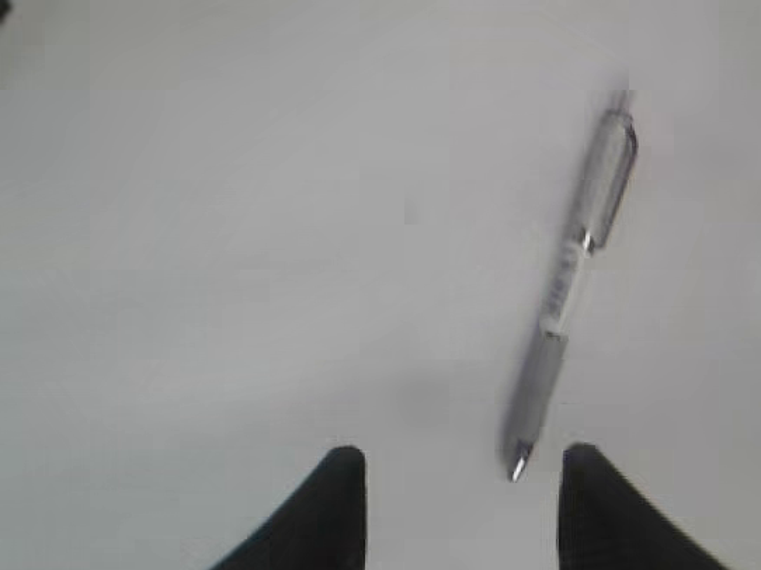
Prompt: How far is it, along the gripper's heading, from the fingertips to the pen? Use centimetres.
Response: 12.9 centimeters.

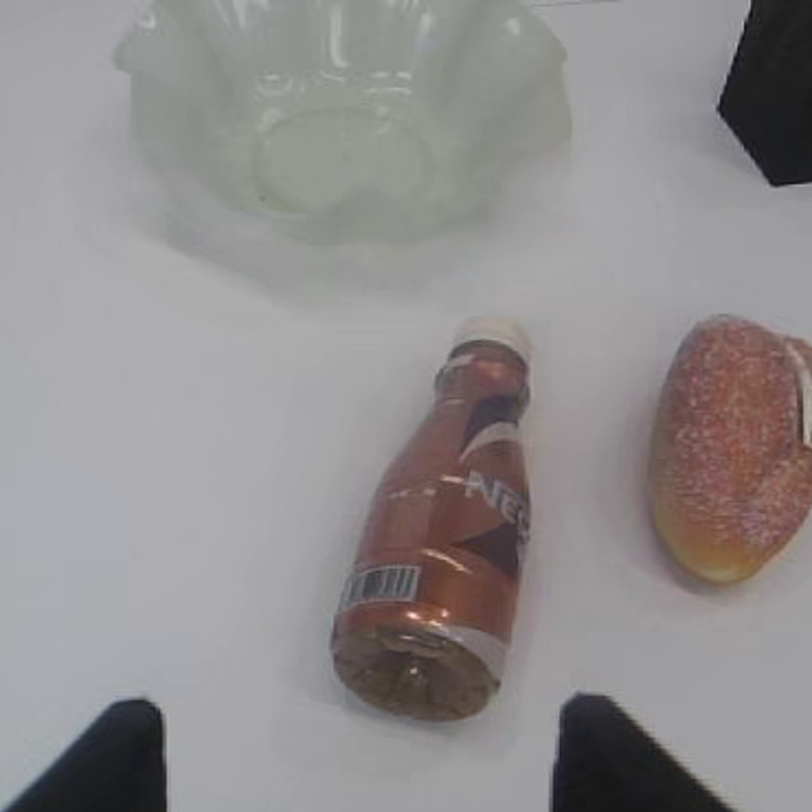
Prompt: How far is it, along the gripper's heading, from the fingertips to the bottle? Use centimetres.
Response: 21.3 centimeters.

